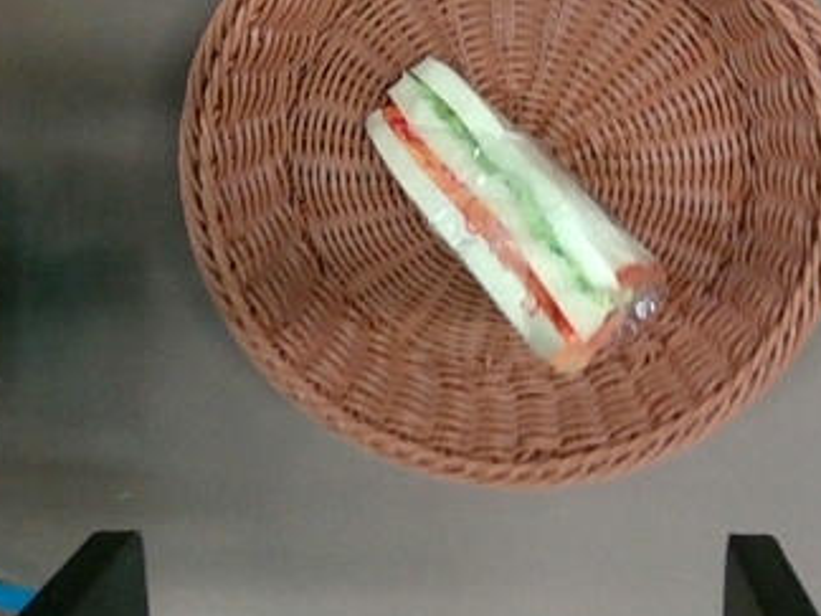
Operator: To aim the TCP right at the sandwich, is that up or down in the image? Answer in JSON.
Robot: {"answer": "up"}
Operator: How far is the sandwich in front of your fingers, counting only the direction they point in inches? Answer in JSON.
Robot: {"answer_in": 9.1}
Operator: What lateral correction lines the TCP up with the sandwich in inches? Answer in JSON. Use signs: + is right.
Robot: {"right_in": 0.5}
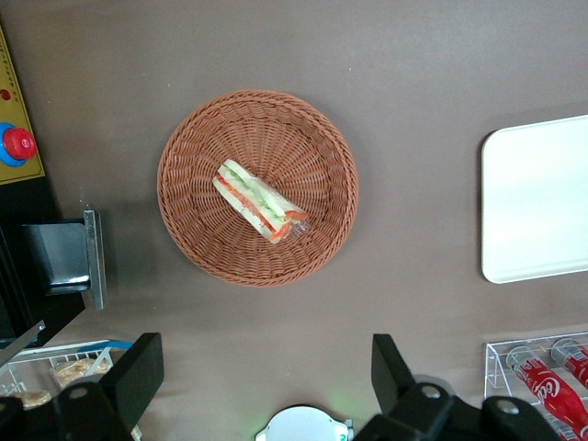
Operator: To aim the TCP right at the round reddish-brown basket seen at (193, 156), is that up or down in the image? Answer in JSON.
Robot: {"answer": "up"}
Operator: How far is the round reddish-brown basket in front of your fingers, counting only the direction they point in inches? Answer in JSON.
Robot: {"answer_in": 15.6}
Operator: What lateral correction lines the TCP up with the sandwich in inches? Answer in JSON. Use signs: + is right.
Robot: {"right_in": -1.3}
